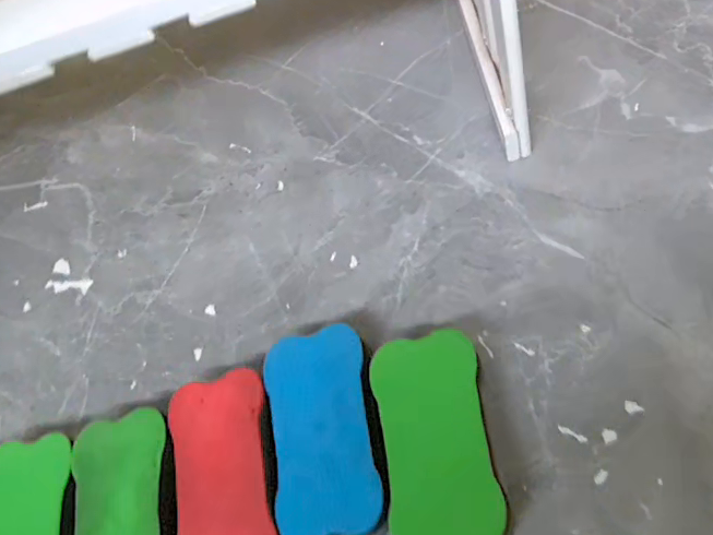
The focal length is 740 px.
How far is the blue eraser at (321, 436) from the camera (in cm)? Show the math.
Real span: about 3.5 cm
Edges: (274, 443), (370, 430)
Apparent span = sqrt((370 - 274)^2 + (443 - 430)^2) = 97 px
Distance from the camera = focal length * real span / apparent span = 740 * 3.5 / 97 = 26.7 cm
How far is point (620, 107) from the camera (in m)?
0.32
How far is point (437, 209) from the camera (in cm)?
31.6
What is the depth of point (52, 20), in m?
0.20
